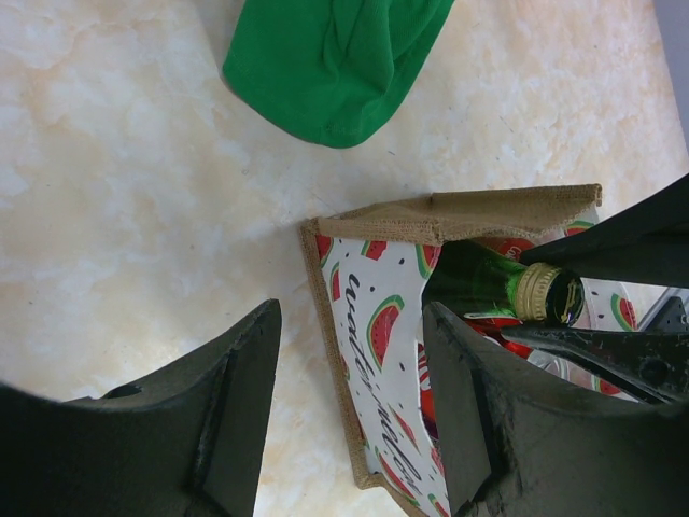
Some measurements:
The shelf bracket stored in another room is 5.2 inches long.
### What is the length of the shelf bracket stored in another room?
5.2 inches

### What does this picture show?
A gripper's dark fingers are around an open watermelon-print bag holding a green glass bottle and some red items, with a green cloth nearby.

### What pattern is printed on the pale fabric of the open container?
It has red watermelon slices with green rinds on a white background.

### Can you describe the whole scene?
An open white bag with brown trim and a watermelon print lies on a cream, marbled surface, with a green glass bottle and red items inside. A green cloth lies at the top of the view, and black gripper parts reach in from the bottom and the right.

### Say whether the point @ <479, 284> is left of the gripper. Answer yes or no.
No.

